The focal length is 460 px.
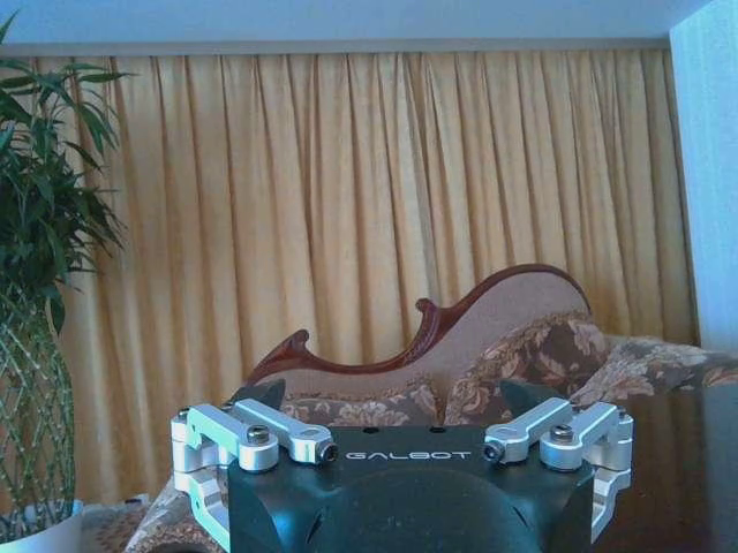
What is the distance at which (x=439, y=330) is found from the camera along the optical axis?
6.702ft

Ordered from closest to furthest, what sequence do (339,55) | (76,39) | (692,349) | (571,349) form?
(692,349) → (571,349) → (76,39) → (339,55)

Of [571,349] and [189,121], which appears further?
[189,121]

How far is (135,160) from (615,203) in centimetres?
275.7

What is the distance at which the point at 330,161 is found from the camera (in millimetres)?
2502

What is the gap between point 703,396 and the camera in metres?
0.833

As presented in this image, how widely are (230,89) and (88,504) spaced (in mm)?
2232

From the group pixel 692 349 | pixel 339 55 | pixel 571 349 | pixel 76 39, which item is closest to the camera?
pixel 692 349

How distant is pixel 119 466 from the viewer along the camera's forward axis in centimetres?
226.0

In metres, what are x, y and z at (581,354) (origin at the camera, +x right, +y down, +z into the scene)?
(0.840, 0.286, 1.805)

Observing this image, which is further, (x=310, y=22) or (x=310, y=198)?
(x=310, y=198)

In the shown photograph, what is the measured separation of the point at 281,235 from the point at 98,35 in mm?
1241

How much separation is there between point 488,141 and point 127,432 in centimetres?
254.0

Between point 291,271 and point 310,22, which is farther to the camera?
point 291,271

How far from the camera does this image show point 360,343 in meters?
2.498

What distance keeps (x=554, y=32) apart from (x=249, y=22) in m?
1.559

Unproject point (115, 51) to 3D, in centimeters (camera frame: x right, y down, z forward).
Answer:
(-127.9, -116.0, 224.9)

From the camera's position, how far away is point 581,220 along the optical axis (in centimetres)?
279.1

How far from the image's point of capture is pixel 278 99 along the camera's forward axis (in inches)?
95.70

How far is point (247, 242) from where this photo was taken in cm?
241.6

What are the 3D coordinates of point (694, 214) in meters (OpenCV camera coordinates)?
(1.693, -0.356, 2.357)

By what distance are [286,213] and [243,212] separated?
0.225 meters

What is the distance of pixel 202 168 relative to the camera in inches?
93.30
